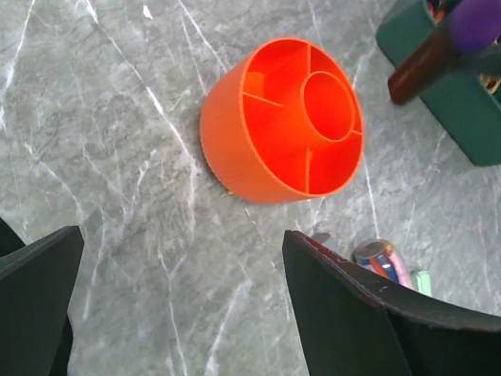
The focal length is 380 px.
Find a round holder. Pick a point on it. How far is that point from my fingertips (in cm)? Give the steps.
Where the fingertips would meet: at (180, 237), depth ≈ 14.9 cm
Round holder: at (283, 140), depth ≈ 33.0 cm
Ahead = object depth − fingertip depth = 33.0 − 14.9 = 18.1 cm
Right of the fingertips ≈ 8.3 cm
Down from the fingertips ≈ -6.4 cm
Distance = √(ahead² + right² + down²) = √(18.1² + 8.3² + (-6.4)²) = 20.9 cm
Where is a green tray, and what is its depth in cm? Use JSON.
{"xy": [468, 111], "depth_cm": 53.6}
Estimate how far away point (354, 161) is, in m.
0.366
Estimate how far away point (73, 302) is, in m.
0.317
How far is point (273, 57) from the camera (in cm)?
36.4
